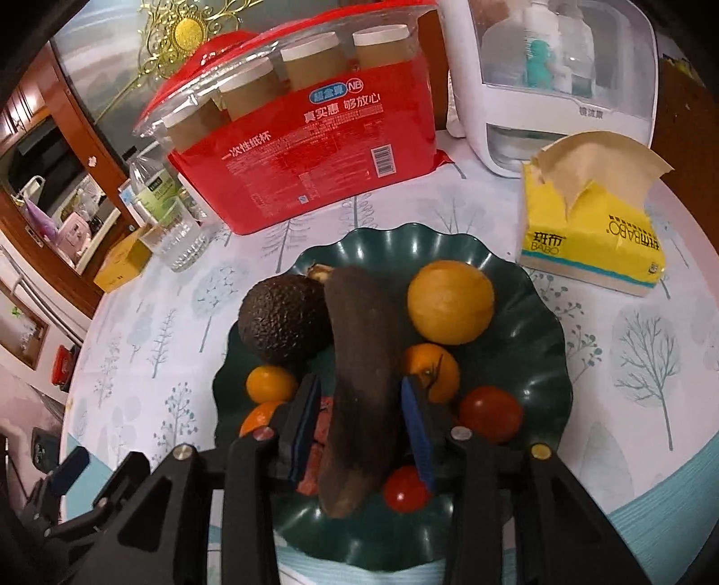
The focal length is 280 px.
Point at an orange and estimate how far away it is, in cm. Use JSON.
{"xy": [450, 303], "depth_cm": 14.5}
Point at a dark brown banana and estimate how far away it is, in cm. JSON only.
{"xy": [360, 374], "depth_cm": 12.5}
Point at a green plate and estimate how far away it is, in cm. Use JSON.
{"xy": [539, 333], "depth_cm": 14.4}
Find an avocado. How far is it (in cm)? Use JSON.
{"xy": [281, 317], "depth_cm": 16.7}
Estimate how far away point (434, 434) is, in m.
0.077
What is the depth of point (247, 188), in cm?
26.1
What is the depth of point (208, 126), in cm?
19.4
